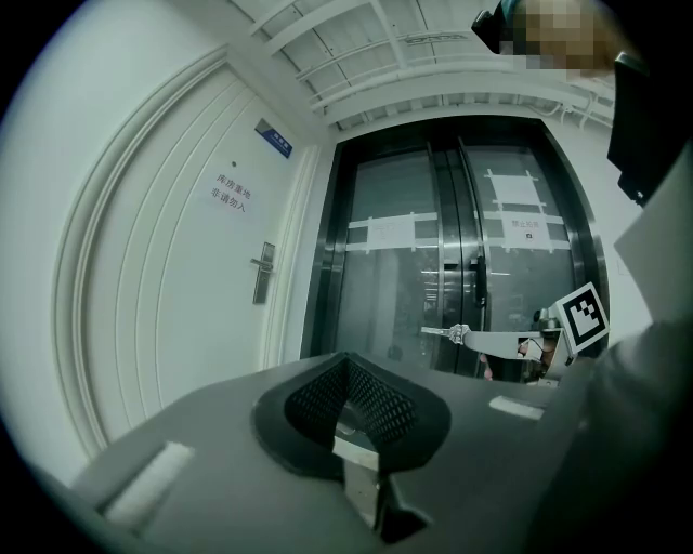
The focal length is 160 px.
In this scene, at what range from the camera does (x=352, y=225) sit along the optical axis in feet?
3.89

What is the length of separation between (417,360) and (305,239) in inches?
39.24

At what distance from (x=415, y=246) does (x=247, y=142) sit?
1.11 m

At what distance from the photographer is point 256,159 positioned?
69.7 cm

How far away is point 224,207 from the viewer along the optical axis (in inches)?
23.91

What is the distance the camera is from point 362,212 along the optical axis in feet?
3.84

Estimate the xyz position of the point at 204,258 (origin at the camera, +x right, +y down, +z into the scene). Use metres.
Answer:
(-0.592, -0.063, 0.554)

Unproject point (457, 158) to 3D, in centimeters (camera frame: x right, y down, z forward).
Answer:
(78.7, -81.1, 87.3)

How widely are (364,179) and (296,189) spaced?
0.60 m

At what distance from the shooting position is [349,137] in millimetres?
1268

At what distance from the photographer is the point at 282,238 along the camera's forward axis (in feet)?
2.91

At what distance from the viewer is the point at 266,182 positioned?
778 millimetres

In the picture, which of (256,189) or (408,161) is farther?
(408,161)

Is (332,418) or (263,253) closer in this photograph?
(332,418)

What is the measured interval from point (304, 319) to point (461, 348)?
959 millimetres

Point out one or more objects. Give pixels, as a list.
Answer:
- key (443,332)

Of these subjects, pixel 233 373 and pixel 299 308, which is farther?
pixel 299 308

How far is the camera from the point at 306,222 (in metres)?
1.03
